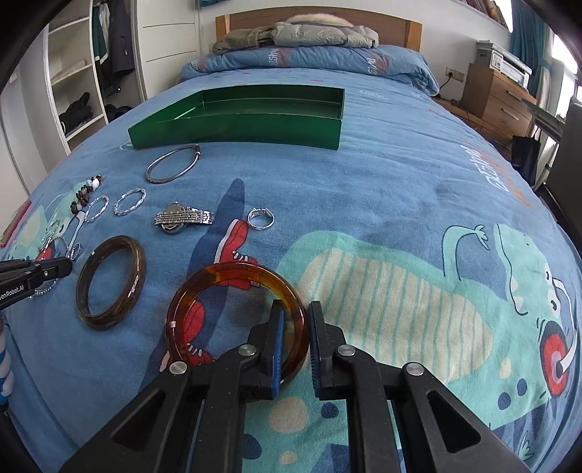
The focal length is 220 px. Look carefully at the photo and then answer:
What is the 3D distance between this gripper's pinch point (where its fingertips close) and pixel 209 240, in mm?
73

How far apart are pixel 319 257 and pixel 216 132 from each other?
0.197m

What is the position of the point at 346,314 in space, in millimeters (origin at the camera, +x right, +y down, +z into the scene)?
(26, 35, 113)

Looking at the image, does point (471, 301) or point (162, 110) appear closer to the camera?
point (471, 301)

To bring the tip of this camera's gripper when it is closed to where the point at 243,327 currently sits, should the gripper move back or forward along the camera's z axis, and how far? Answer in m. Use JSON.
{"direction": "back", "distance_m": 0.019}

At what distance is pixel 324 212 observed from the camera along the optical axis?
0.157 m

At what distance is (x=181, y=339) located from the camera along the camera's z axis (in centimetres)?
10.2

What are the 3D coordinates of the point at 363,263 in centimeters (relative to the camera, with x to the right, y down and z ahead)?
(4.0, 0.9, 13.1)

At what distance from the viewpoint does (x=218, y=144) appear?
227 millimetres

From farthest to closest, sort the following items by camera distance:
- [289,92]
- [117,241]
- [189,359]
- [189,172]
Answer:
[289,92] > [189,172] > [117,241] > [189,359]

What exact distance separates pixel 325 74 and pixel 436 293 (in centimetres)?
96.1

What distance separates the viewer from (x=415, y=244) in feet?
0.455

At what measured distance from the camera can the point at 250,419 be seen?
3.19 inches

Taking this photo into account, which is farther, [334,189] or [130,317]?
[334,189]

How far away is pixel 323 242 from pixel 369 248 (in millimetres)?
30

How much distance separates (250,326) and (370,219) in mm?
107

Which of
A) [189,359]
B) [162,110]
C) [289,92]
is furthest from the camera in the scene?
[289,92]

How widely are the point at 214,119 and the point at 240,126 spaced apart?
33 millimetres

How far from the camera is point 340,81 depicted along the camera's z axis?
0.620 metres

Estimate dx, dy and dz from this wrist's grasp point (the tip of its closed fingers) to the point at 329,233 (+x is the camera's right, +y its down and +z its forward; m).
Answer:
(0.020, -0.046, 0.015)

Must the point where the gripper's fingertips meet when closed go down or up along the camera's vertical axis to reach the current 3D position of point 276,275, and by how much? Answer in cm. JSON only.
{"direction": "up", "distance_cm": 2.2}

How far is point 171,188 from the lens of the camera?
179 millimetres

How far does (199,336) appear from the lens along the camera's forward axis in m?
0.106

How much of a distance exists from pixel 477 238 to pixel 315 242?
139 mm

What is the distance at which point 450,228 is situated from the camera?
0.488 feet

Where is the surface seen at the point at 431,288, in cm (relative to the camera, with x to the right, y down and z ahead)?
(8.3, 2.5, 11.9)
